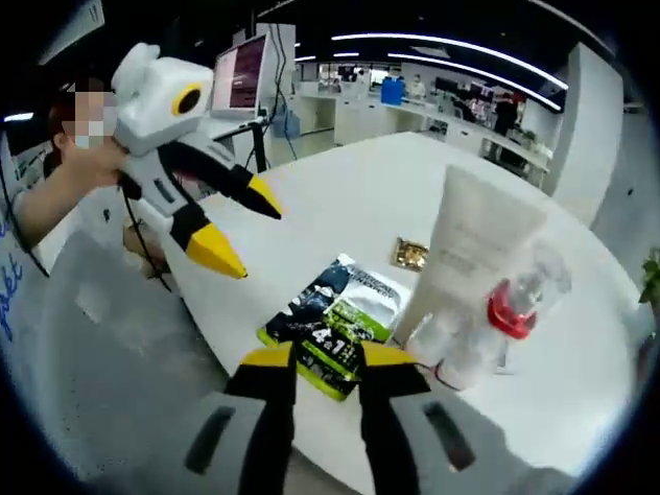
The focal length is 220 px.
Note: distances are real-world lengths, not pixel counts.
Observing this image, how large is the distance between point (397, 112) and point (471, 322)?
295.5 centimetres

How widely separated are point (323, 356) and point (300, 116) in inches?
145.33

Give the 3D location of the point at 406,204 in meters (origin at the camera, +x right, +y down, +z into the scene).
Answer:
(0.154, -0.087, 0.416)

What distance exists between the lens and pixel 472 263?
10.1 cm

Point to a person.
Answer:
(60, 194)

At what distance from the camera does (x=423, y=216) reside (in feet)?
1.270

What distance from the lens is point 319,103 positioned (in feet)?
10.187

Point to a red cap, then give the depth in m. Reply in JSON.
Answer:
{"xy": [507, 311], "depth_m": 0.094}

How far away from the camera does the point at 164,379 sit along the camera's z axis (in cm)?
13.8

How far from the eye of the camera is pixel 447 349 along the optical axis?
104mm

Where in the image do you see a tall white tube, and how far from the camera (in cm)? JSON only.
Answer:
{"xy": [470, 243], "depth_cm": 9.8}

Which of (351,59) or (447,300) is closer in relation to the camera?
(447,300)

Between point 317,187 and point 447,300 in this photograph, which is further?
point 317,187

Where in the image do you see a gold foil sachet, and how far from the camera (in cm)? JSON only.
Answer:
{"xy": [410, 251], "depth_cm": 31.5}

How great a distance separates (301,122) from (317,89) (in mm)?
668

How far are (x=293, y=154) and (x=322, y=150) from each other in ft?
1.280

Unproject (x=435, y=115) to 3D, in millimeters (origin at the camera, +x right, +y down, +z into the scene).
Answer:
(1248, -1549, 2017)

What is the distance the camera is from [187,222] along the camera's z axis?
0.411ft

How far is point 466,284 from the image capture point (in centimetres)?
10.9

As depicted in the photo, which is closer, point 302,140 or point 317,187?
point 317,187

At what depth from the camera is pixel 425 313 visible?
13.4 centimetres
